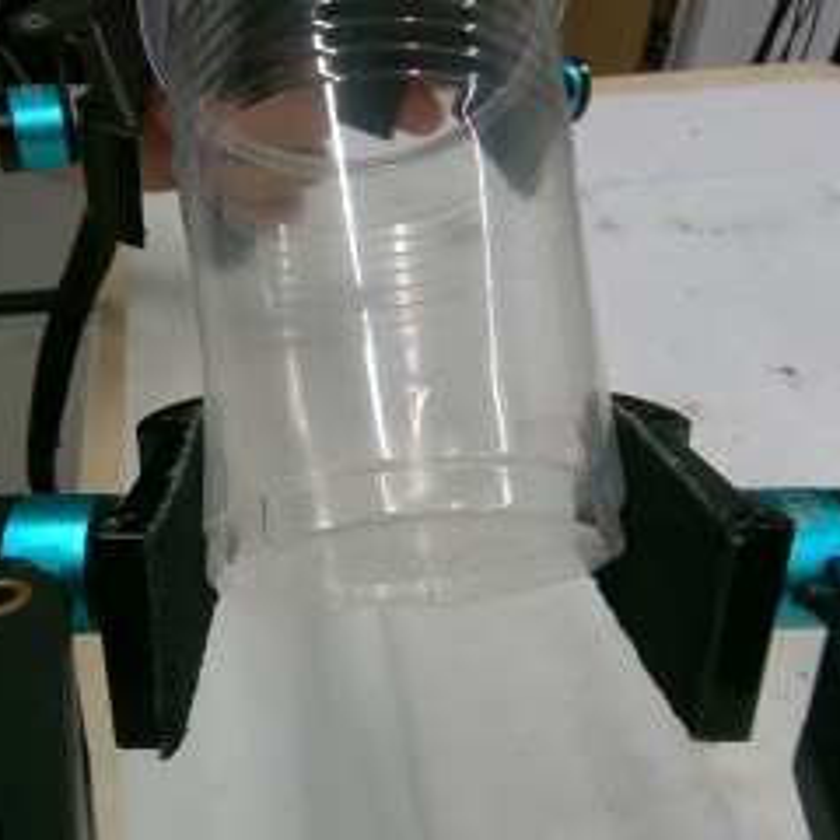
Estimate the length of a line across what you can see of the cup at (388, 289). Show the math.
True span ≈ 4.7 cm
Edges: (201, 313), (583, 266)
Span in pixels = sqrt((583 - 201)^2 + (313 - 266)^2) = 385 px
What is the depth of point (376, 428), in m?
0.081
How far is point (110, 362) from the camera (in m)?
0.315
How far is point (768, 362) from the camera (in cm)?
30.2
